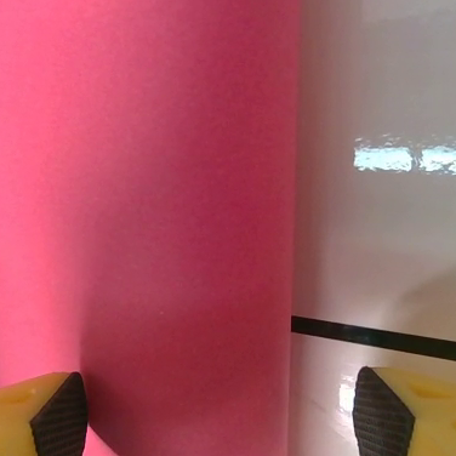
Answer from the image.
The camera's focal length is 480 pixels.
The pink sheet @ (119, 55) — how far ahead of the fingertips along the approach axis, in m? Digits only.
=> 0.008
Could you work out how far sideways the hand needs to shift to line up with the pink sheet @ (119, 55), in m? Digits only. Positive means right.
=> -0.016
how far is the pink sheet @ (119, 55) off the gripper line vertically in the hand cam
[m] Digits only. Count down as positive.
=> -0.062
